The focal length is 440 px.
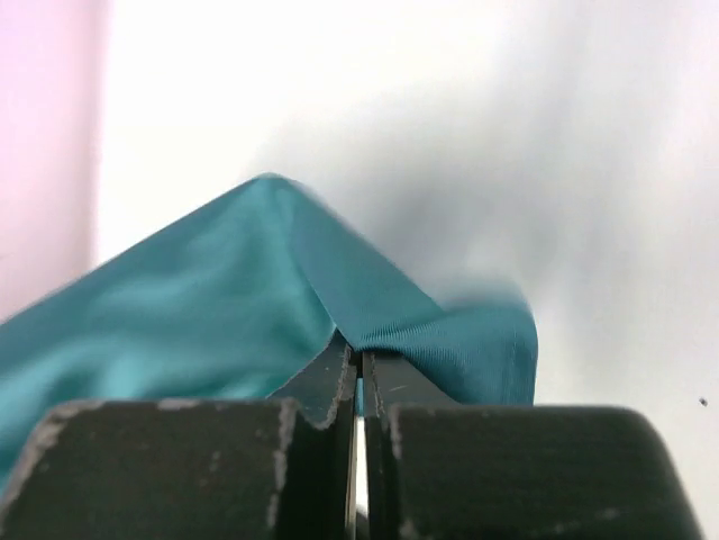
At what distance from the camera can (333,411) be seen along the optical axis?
0.231 ft

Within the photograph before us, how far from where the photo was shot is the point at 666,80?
0.804ft

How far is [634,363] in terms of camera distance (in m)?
0.252

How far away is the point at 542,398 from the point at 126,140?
675 millimetres

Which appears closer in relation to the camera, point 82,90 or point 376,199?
point 376,199

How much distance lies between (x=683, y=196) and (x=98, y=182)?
2.548 feet

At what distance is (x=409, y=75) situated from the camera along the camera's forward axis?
0.353m

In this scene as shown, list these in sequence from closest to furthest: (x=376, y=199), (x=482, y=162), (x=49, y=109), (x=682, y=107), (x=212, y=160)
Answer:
(x=682, y=107)
(x=482, y=162)
(x=376, y=199)
(x=212, y=160)
(x=49, y=109)

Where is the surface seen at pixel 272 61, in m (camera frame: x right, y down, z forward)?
(-0.098, -0.222, 0.458)

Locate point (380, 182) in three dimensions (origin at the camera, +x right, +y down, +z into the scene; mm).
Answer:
(14, -74, 369)

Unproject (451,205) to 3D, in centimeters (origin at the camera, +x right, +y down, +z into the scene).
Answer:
(6.6, -4.9, 32.8)

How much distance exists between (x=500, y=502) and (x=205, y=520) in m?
0.019

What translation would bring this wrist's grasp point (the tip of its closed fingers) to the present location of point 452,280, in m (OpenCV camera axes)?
(0.067, -0.009, 0.176)

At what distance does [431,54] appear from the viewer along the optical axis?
0.340 metres

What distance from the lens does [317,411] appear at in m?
0.071

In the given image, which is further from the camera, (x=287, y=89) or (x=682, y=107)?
(x=287, y=89)

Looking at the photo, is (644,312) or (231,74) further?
(231,74)

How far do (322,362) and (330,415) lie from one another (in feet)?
0.105

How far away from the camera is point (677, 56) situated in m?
0.242

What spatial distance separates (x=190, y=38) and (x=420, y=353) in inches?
23.67

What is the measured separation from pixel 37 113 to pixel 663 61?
753 millimetres

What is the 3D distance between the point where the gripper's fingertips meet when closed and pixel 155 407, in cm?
11.8

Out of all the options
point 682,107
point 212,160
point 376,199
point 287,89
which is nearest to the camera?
point 682,107

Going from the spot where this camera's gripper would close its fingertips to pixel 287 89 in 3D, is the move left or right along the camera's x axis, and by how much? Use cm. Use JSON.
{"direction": "left", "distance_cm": 7.8}

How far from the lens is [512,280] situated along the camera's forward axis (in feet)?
0.977

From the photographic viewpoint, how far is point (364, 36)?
0.382 metres

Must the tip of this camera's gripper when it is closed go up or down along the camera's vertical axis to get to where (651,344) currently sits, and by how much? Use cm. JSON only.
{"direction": "down", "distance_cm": 2.6}
